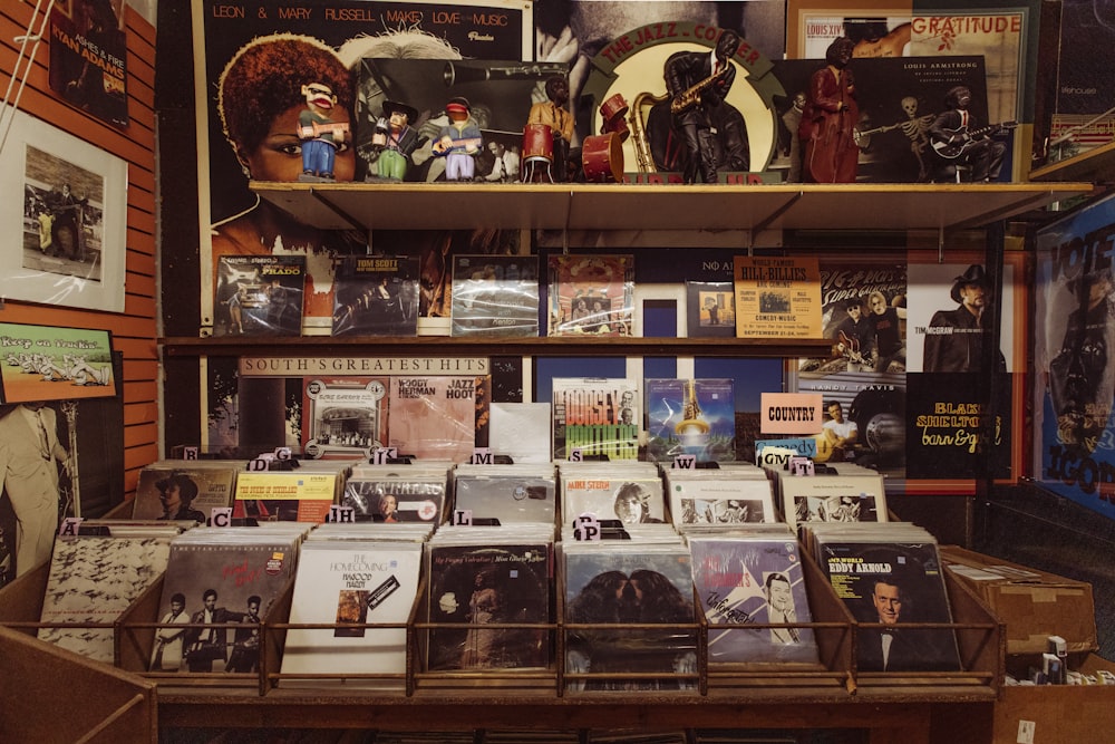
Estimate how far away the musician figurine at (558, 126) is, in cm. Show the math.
Opposite edges: (549, 77), (564, 182)
Real span ≈ 34.1 cm
Span in pixels = √((564 - 549)² + (182 - 77)²) = 106 px
Focal length ≈ 600 px
Distance = focal length × real span / span in pixels = 600 × 34.1 / 106 = 193.0 cm
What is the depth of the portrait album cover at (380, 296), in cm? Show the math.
Opposite edges: (333, 297), (419, 297)
Real span ≈ 31.1 cm
Span in pixels = 419 - 333 = 86 px
Distance = focal length × real span / span in pixels = 600 × 31.1 / 86 = 217.0 cm
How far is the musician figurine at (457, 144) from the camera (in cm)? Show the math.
Opposite edges: (467, 100), (446, 180)
Real span ≈ 26.8 cm
Span in pixels = √((467 - 446)² + (180 - 100)²) = 83 px
Distance = focal length × real span / span in pixels = 600 × 26.8 / 83 = 193.7 cm
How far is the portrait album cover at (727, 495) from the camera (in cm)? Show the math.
Opposite edges: (666, 496), (773, 493)
Real span ≈ 33.7 cm
Span in pixels = √((773 - 666)² + (496 - 493)²) = 107 px
Distance = focal length × real span / span in pixels = 600 × 33.7 / 107 = 189.0 cm
